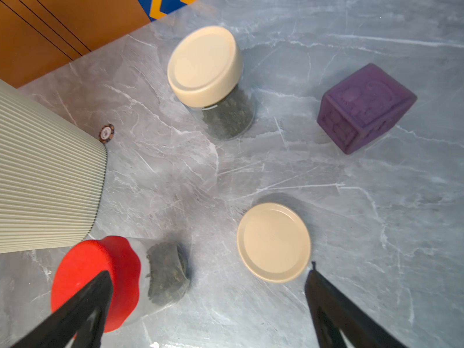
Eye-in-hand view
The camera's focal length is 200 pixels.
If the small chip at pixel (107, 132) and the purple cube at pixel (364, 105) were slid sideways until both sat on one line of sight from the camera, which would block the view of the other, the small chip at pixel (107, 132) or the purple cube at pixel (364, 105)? The purple cube
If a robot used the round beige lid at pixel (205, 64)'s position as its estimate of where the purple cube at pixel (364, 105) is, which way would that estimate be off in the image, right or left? Left
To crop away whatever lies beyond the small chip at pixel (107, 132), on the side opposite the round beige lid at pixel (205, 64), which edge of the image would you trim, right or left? Left
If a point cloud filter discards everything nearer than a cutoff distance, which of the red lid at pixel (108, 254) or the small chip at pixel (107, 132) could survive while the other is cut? The small chip
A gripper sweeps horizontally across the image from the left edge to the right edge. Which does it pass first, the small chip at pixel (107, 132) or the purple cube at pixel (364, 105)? The small chip
